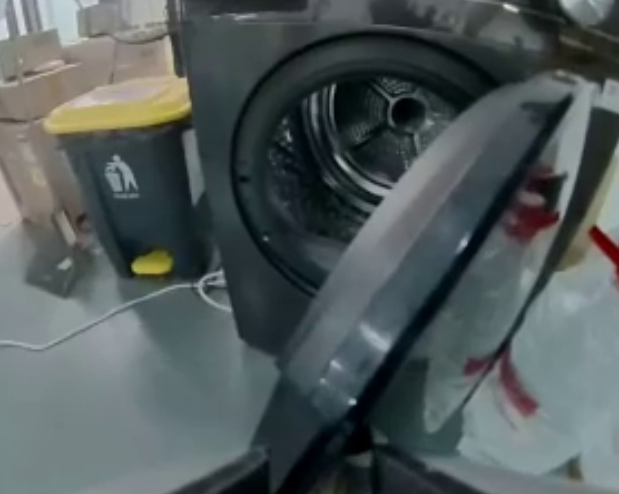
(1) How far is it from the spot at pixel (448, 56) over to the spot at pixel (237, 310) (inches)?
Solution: 25
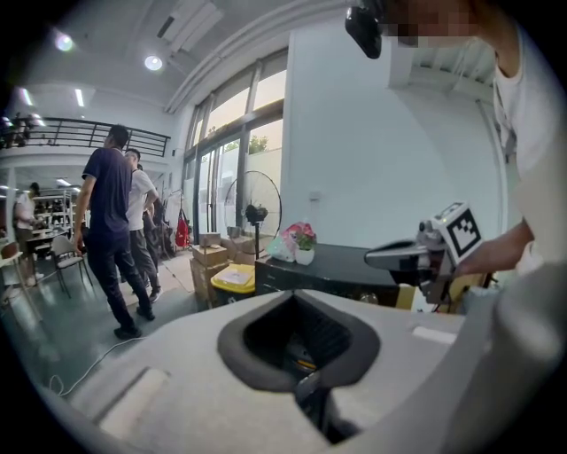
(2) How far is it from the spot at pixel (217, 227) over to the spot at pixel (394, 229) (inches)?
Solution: 105
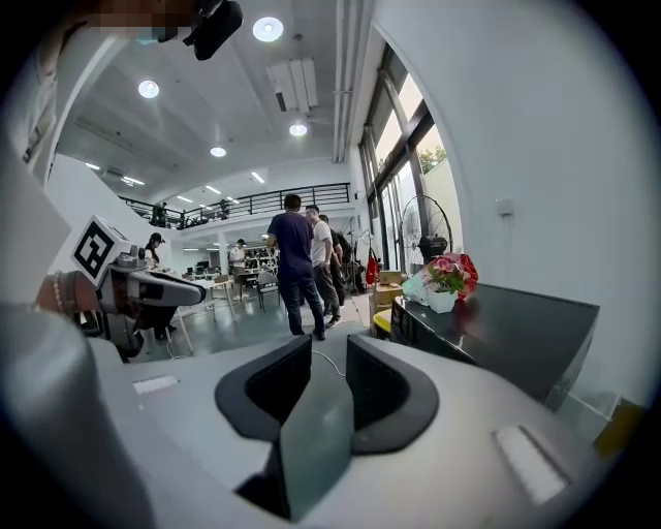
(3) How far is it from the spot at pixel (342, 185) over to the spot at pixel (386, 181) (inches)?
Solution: 99
